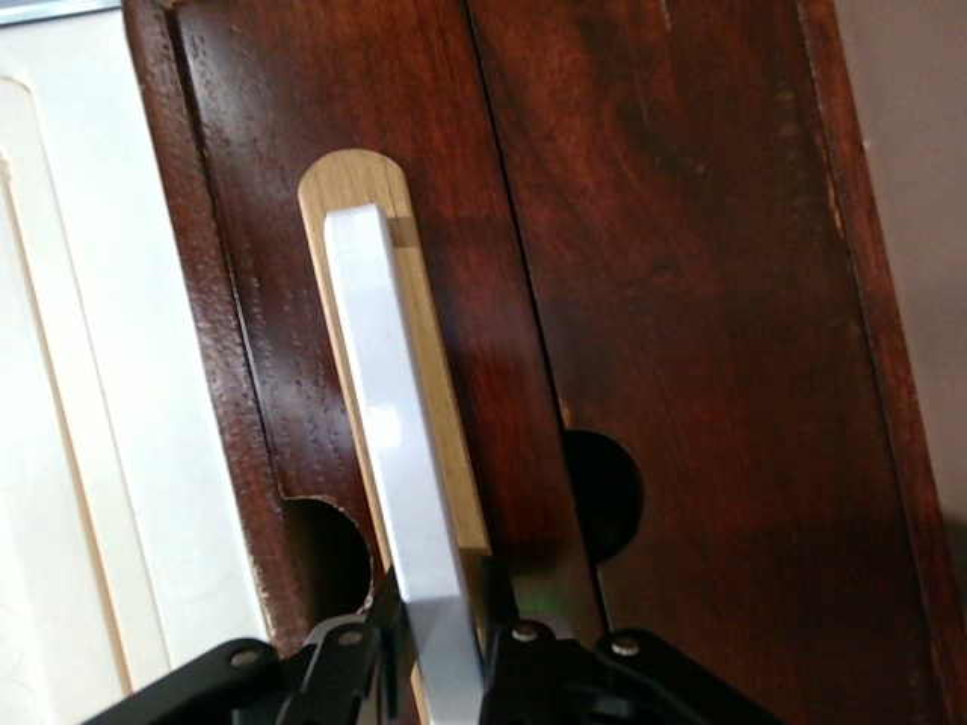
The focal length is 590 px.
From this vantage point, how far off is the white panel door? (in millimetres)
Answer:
166
